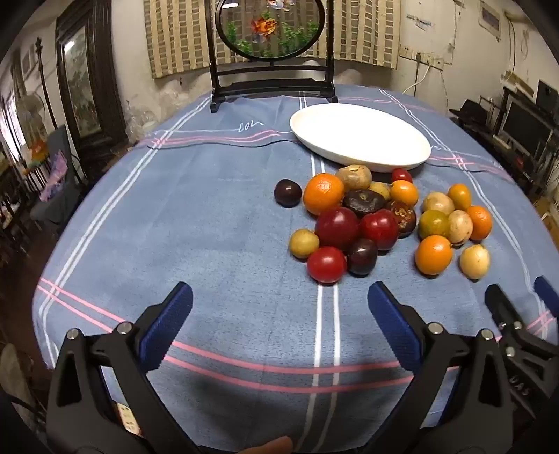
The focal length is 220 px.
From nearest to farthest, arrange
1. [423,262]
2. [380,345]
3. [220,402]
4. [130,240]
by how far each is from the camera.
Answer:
[220,402], [380,345], [423,262], [130,240]

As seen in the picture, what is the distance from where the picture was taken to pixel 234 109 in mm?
493

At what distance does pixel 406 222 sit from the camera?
0.19 meters

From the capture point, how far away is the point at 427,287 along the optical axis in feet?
0.52

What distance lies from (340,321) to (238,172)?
231mm

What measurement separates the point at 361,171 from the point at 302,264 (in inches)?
5.34

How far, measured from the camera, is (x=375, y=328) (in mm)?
140

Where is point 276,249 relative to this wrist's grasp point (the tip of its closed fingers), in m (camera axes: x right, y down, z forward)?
(-0.003, -0.009, 0.072)

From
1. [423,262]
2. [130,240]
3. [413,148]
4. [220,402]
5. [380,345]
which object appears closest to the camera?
[220,402]

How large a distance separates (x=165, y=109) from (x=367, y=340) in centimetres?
159.0

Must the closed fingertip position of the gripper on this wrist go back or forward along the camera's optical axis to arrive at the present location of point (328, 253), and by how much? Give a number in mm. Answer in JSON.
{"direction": "forward", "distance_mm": 37}

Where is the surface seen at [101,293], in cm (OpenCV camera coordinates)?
(-19.1, 7.7, 16.1)

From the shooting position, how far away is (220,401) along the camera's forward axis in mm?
102

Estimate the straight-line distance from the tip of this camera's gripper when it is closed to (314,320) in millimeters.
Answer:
52

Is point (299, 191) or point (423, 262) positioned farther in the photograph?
point (299, 191)

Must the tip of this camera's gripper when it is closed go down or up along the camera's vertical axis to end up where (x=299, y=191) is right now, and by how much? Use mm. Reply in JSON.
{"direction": "up", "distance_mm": 68}

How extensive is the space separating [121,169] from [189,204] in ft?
0.68

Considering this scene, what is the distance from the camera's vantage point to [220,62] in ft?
2.93

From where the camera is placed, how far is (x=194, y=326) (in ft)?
0.48

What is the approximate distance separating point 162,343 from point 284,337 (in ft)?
0.31

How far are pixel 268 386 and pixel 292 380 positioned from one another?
0.66 inches

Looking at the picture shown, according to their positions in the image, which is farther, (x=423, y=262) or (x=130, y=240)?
(x=130, y=240)

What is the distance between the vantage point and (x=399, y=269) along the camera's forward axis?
178 millimetres

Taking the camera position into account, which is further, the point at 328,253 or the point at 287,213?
the point at 287,213

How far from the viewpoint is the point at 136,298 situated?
0.16 m

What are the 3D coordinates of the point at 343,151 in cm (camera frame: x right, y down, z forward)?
(10.1, -11.1, 31.8)

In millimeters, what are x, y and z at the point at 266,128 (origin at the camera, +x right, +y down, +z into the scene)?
(-24, -171, 369)
